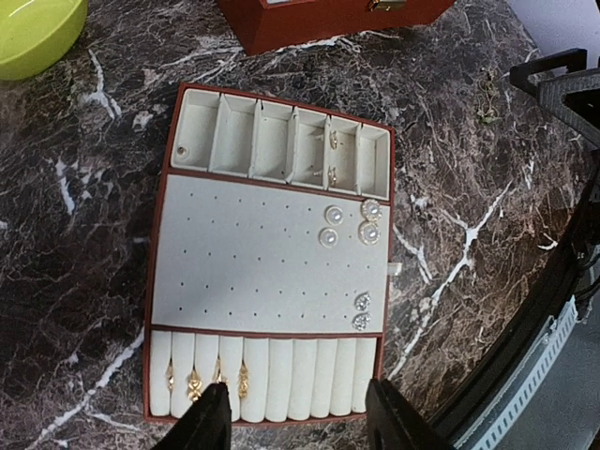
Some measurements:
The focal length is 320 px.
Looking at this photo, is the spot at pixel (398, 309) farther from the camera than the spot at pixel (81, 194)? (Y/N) Y.
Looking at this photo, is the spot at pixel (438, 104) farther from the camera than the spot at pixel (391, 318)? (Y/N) Y.
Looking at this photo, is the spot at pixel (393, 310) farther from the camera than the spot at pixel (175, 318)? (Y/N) Y.
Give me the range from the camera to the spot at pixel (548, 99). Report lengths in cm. Along the camera's viewing axis, the spot at pixel (548, 99) is 13.6 centimeters out.
